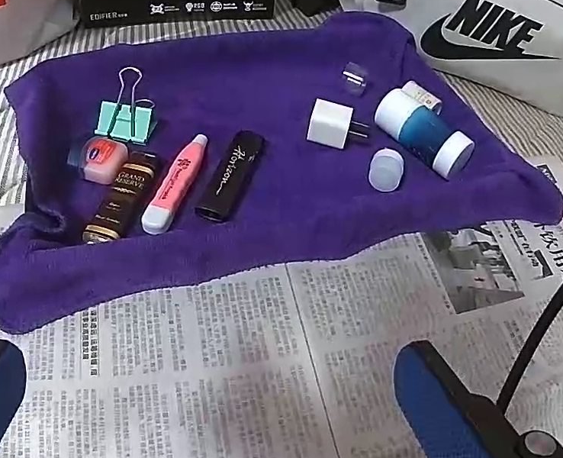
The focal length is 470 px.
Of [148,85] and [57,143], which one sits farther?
[148,85]

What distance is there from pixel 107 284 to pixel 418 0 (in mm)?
371

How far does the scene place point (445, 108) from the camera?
367 millimetres

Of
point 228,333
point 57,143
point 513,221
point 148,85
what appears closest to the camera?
point 228,333

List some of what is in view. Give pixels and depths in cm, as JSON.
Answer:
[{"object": "rumpled purple cloth", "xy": [279, 218], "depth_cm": 25.7}, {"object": "pink marker pen", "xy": [174, 184], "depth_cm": 29.1}, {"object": "mint binder clip", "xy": [127, 120], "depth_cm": 32.3}, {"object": "printed newspaper sheet", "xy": [188, 447], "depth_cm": 20.5}, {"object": "white plug adapter", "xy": [330, 123], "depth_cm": 33.0}, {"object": "slim black tube", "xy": [231, 176], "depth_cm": 30.3}]

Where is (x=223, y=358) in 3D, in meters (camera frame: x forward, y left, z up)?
(0.241, 0.029, -0.069)

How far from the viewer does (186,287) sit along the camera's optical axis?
0.266m

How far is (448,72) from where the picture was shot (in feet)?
1.471

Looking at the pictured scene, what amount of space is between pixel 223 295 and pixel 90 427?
0.345 feet

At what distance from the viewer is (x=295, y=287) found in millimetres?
274

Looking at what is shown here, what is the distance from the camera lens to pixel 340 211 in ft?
0.872

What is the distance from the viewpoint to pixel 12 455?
0.185m

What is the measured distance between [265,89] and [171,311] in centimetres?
21.6

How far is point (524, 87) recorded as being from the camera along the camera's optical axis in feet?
1.403

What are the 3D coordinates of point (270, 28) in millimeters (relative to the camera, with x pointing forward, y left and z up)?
(469, 7, 213)

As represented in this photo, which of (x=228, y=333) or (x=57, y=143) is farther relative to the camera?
(x=57, y=143)

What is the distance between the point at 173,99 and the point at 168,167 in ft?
0.265

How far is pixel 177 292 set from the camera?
0.262 m
